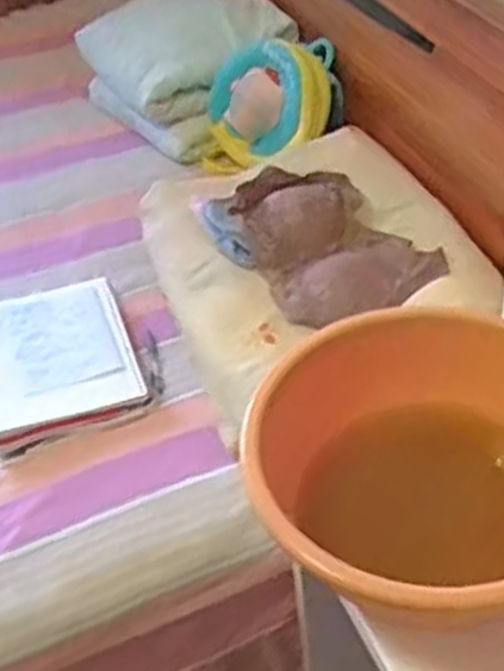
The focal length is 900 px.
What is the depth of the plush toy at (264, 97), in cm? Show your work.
Edges: (207, 107), (342, 107)
Real size ~ 25.5 cm
Size in the image = 342 - 207 = 135 px
Depth = focal length * real size / size in the image = 900 * 25.5 / 135 = 170.0 cm
